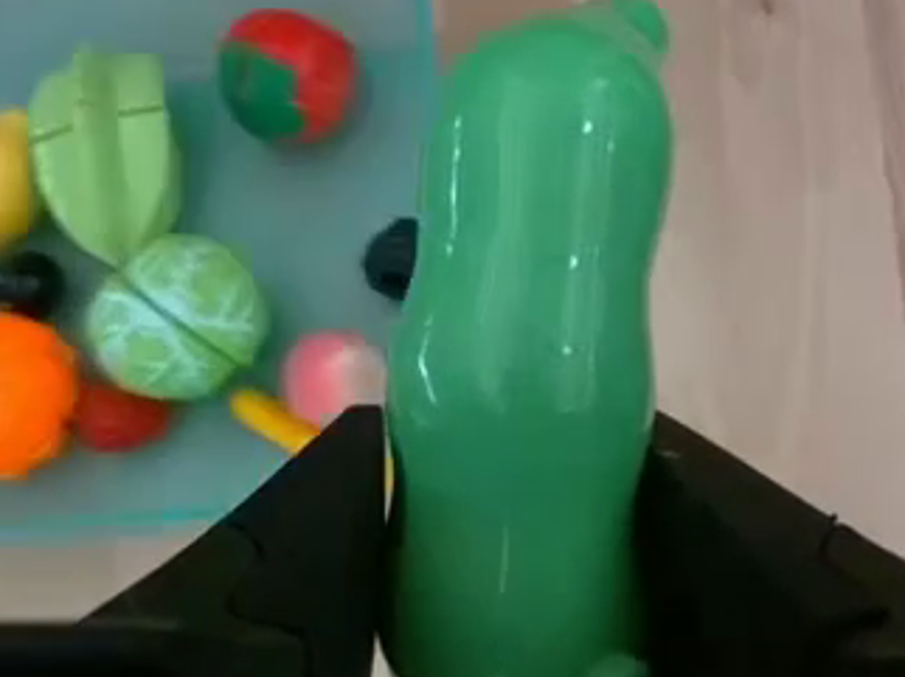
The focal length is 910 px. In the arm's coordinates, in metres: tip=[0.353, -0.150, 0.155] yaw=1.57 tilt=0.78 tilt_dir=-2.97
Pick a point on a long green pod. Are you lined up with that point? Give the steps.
Long green pod: at (529, 346)
Going straight down, the gripper lands at: (480, 458)
Gap right in the image ≈ 0.007 m
Gap up in the image ≈ 0.003 m
Image right, in the arm's axes = (cos(yaw), sin(yaw)) = (cos(1.57), sin(1.57)) = (0.001, 1.000)
Image up, in the arm's axes = (-sin(yaw), cos(yaw)) = (-1.000, 0.001)
Move = gap right × image right + gap up × image up = 0.007 × (0.001, 1.000) + 0.003 × (-1.000, 0.001) = (-0.003, 0.007) m
New position = tip + move = (0.353, -0.150) + (-0.003, 0.007) = (0.350, -0.143) m
Length of the move = √((-0.003)² + 0.007²) = 0.008 m
Lined up (within 0.02 m)? 0.008 < 0.02, so yes
